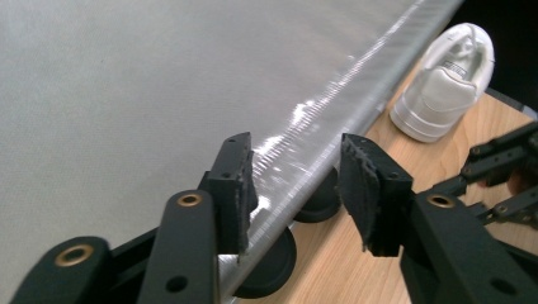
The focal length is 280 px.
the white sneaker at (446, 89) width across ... 79 mm.
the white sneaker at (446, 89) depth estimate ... 330 mm.
